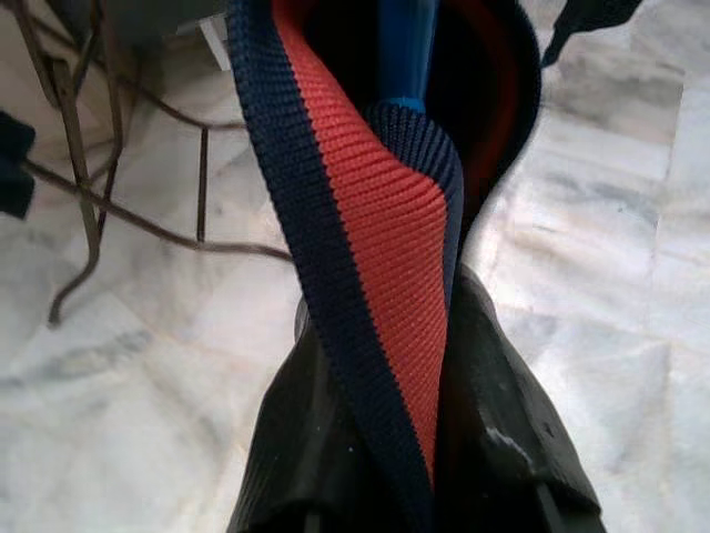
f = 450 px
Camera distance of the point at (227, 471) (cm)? 78.4
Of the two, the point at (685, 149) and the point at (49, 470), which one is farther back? point at (685, 149)
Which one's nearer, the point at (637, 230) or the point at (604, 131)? point at (637, 230)
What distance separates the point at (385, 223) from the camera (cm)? 5.6
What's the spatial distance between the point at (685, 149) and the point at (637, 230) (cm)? 26.1
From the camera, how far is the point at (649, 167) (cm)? 98.5
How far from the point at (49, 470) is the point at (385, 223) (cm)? 106.4
